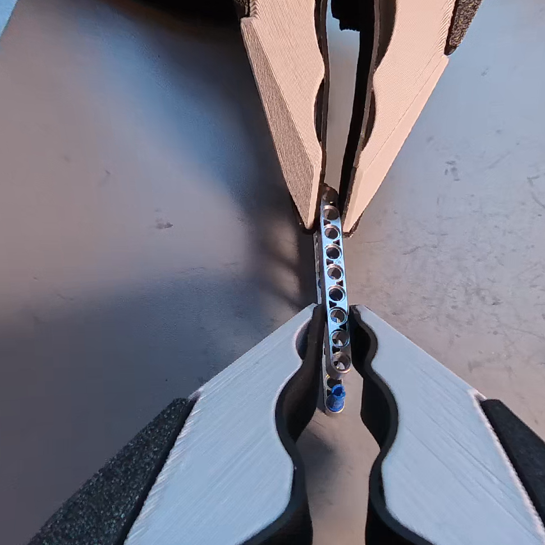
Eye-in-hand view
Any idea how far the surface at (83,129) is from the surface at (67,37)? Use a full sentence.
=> The estimated distance from the surface at (67,37) to the surface at (83,129) is 5.5 cm.
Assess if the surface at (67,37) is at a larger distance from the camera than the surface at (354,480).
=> Yes.
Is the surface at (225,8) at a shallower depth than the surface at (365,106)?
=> No.
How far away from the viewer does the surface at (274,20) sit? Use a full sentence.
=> The camera sees the surface at (274,20) at a depth of 14.8 cm.
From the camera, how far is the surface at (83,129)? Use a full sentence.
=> Judging by eye, the surface at (83,129) is 22.7 cm from the camera.
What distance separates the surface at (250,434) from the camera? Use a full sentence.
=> The range from the camera to the surface at (250,434) is 8.4 cm.
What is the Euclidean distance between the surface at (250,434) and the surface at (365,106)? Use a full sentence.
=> A string stretched from the surface at (250,434) to the surface at (365,106) would measure 11.4 cm.
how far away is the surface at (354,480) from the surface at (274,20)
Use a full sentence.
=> The direct distance between the surface at (274,20) and the surface at (354,480) works out to 14.7 cm.
